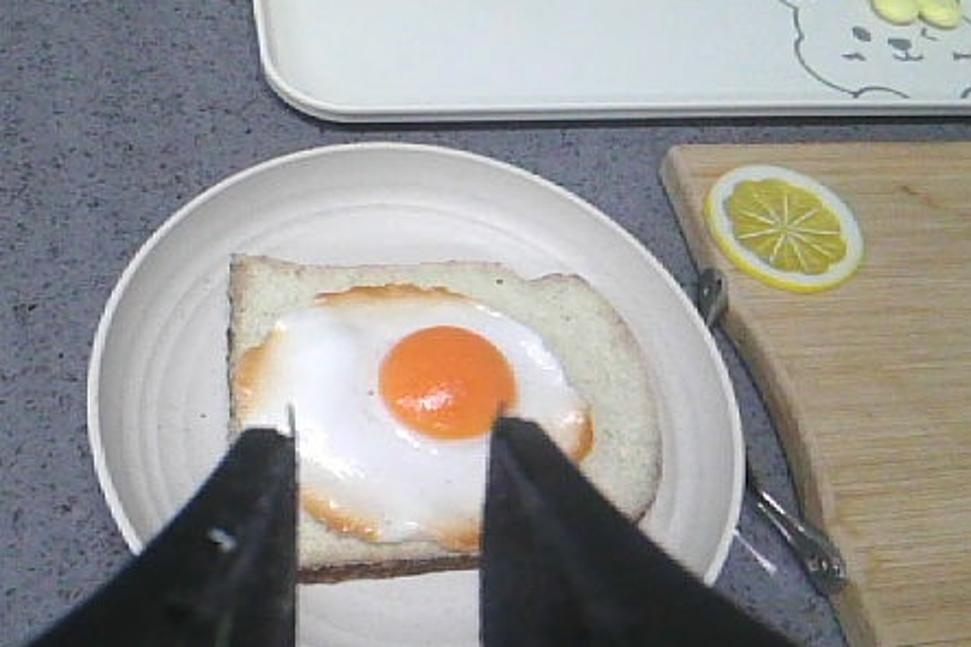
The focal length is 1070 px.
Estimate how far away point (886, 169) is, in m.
0.434
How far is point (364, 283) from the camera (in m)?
0.356
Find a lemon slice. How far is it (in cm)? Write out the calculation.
Pixel: (775, 219)
Edge pixels: (709, 190), (858, 265)
Apparent size = √((858 − 709)² + (265 − 190)²) = 167 px
Physical size ≈ 5.9 cm
Distance = focal length × physical size ÷ apparent size = 1070 × 5.9 ÷ 167 = 37.8 cm
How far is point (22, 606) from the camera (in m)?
0.293
